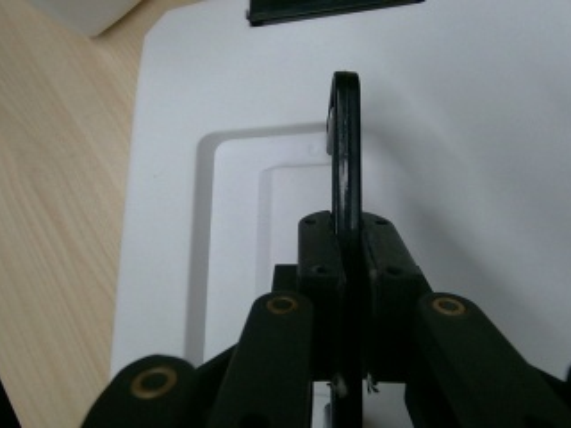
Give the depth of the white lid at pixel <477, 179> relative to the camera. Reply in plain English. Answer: The estimated depth of the white lid at pixel <477, 179> from the camera is 4.3 inches.
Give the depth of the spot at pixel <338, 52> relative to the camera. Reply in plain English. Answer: The estimated depth of the spot at pixel <338, 52> from the camera is 5.3 inches.
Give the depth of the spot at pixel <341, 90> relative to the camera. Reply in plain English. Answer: The estimated depth of the spot at pixel <341, 90> from the camera is 3.6 inches.
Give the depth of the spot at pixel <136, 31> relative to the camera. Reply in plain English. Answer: The estimated depth of the spot at pixel <136, 31> from the camera is 8.2 inches.
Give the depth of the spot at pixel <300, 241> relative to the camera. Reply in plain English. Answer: The estimated depth of the spot at pixel <300, 241> from the camera is 3.5 inches.
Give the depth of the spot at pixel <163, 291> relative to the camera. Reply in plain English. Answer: The estimated depth of the spot at pixel <163, 291> from the camera is 5.9 inches.
